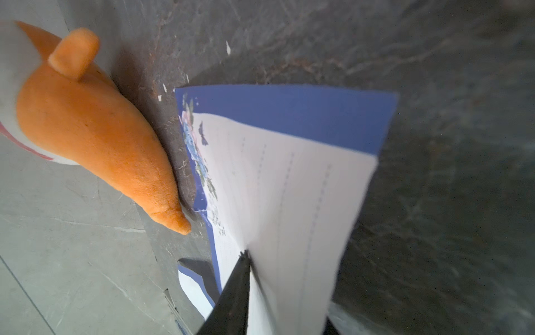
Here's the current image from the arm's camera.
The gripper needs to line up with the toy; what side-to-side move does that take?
About 121 mm left, I think.
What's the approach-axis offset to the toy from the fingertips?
About 59 mm, forward only.
